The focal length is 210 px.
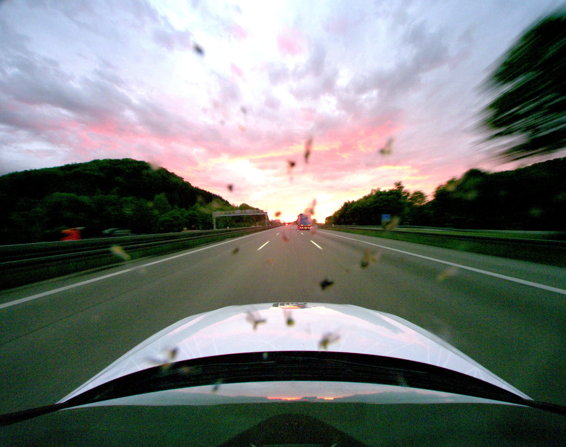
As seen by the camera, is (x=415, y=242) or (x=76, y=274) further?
(x=415, y=242)

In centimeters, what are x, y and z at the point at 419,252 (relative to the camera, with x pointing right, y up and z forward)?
(646, -146, 1032)

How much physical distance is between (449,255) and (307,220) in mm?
41553

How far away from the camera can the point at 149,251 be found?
1234 centimetres

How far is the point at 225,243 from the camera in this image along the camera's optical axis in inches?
697

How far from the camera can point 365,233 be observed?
2613cm

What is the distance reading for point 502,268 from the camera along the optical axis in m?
6.64

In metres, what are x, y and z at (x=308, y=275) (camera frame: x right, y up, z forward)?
(0.62, -1.54, 6.14)

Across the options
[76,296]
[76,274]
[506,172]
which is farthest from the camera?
[506,172]

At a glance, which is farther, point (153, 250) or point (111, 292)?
point (153, 250)

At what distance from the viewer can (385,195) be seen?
196ft

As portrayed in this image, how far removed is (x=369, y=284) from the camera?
5129mm

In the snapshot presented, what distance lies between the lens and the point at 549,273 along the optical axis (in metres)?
5.97

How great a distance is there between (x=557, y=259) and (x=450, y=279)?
17.9 feet

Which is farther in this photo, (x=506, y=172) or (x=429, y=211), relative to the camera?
(x=429, y=211)

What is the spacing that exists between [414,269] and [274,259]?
17.1 ft

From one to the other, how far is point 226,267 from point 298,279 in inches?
121

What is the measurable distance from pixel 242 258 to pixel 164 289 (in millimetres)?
4624

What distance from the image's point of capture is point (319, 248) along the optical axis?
1276 cm

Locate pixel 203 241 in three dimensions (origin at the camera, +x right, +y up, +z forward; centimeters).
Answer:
(-724, -165, 1839)

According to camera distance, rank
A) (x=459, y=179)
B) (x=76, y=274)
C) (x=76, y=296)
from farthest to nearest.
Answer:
(x=459, y=179) > (x=76, y=274) > (x=76, y=296)

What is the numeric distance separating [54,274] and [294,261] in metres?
8.19

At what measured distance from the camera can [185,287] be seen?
205 inches
